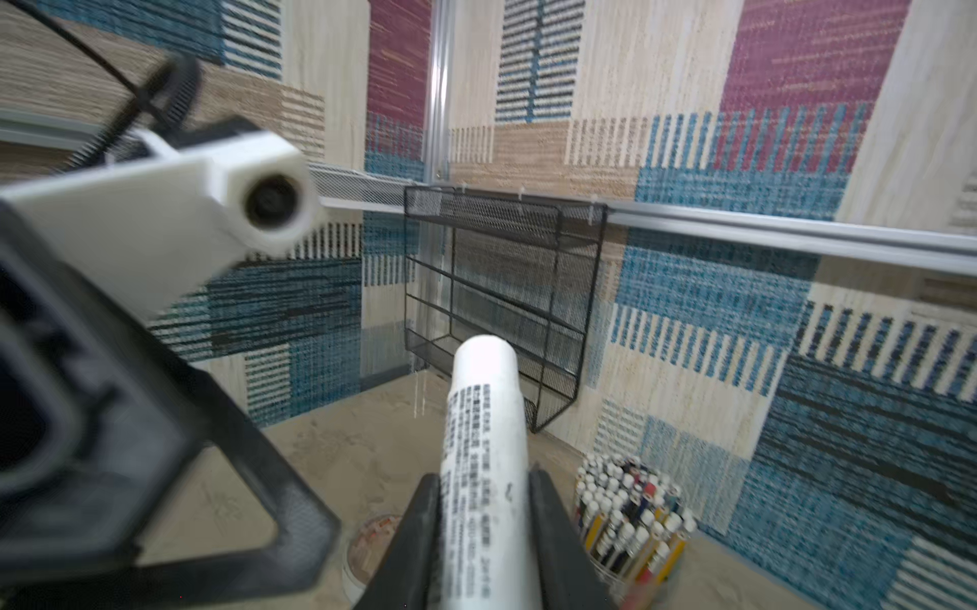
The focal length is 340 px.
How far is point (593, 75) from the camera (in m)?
0.507
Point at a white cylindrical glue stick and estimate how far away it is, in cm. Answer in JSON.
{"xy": [490, 570], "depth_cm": 6.7}
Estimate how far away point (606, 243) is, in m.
0.537
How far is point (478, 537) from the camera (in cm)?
7.2
